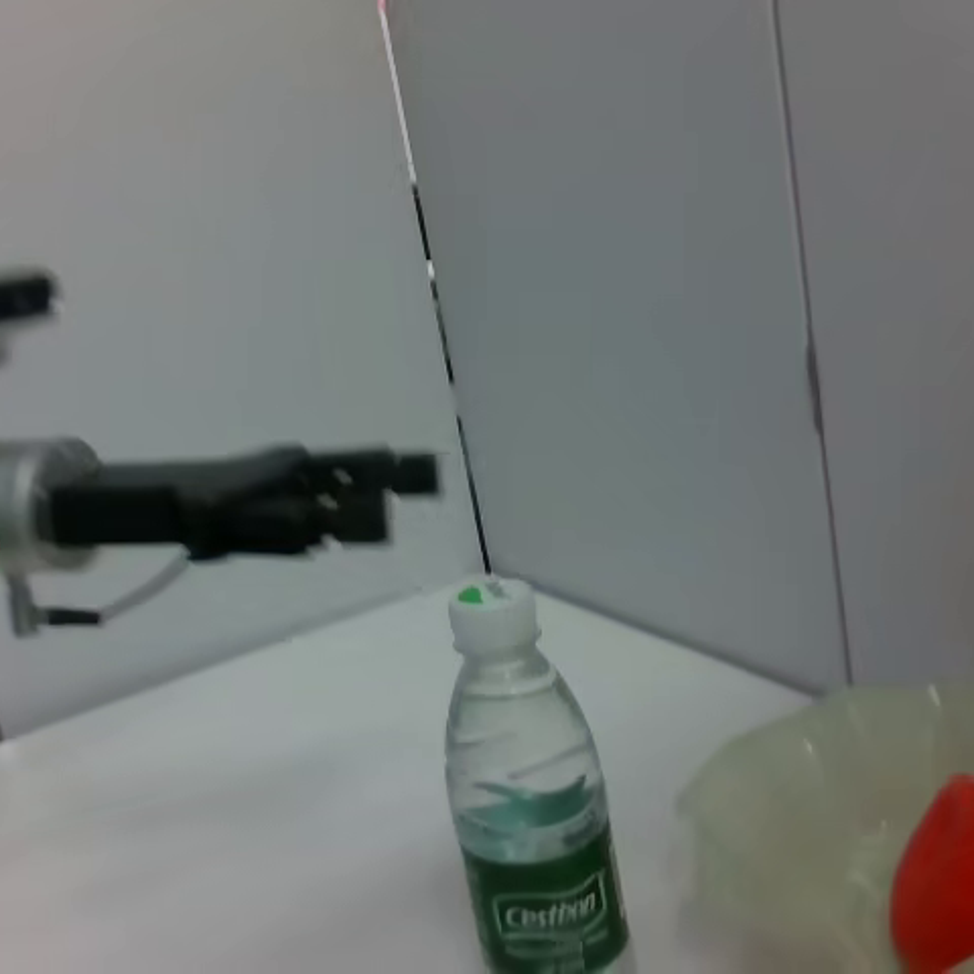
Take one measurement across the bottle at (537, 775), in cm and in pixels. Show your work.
True size ~ 5.7 cm
Opposite edges: (447, 791), (599, 765)
Size in pixels = sqrt((599 - 447)**2 + (791 - 765)**2) = 154 px
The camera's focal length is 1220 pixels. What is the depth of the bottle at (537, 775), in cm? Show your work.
Depth = focal length * true size / size in pixels = 1220 * 5.7 / 154 = 45.2 cm
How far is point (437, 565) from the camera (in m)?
1.02
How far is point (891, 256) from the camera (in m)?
0.57
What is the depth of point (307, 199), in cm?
93.1
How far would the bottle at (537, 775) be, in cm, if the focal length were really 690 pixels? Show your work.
Depth = focal length * true size / size in pixels = 690 * 5.7 / 154 = 25.5 cm
